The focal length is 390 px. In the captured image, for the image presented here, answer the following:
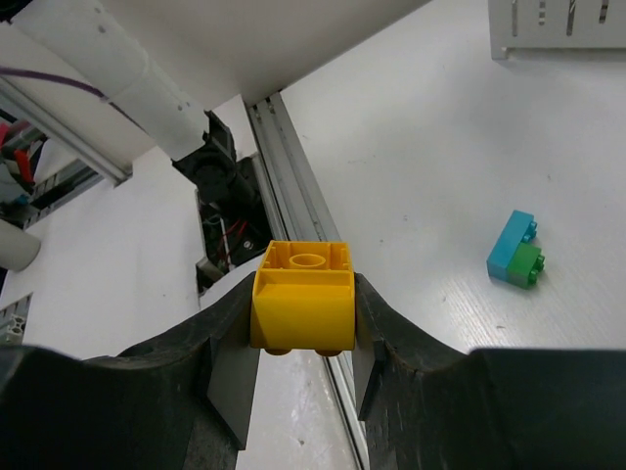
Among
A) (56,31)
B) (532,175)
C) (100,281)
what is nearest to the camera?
(56,31)

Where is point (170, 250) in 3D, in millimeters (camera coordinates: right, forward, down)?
(-241, 610, 28)

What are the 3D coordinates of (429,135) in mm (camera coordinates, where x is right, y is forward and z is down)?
(146, 515, -130)

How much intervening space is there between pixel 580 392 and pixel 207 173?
480 mm

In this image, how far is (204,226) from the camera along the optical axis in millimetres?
607

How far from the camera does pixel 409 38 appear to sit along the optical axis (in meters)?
0.642

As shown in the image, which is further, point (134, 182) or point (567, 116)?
point (134, 182)

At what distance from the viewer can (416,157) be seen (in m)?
0.506

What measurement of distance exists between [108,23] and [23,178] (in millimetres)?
784

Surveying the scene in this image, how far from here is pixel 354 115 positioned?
23.60 inches

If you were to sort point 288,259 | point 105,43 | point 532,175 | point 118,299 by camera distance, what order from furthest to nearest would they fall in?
point 118,299
point 532,175
point 105,43
point 288,259

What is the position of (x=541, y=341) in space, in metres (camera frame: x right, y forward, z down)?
(0.196, 0.339, 0.097)

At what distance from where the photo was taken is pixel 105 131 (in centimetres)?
73.4

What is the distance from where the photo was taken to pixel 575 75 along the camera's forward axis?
18.44 inches

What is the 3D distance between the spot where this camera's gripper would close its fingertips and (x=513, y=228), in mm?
294

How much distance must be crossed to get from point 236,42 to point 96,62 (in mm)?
380

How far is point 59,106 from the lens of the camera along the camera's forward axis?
2.212ft

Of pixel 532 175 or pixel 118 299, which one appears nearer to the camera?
pixel 532 175

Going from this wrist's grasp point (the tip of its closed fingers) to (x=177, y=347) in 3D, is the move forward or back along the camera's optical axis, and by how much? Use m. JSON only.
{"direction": "back", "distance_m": 0.072}

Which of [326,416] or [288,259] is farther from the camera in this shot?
[326,416]

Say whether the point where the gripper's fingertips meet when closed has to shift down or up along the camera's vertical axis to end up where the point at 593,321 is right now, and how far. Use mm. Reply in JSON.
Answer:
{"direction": "down", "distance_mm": 59}

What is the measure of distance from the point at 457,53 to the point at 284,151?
306 mm

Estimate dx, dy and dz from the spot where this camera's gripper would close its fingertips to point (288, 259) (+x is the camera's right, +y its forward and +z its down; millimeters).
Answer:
(-8, 7, -8)

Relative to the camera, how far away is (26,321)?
2.210ft

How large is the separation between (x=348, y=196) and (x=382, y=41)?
1.088 ft

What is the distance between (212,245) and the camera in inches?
22.66

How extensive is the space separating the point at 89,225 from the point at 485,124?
727mm
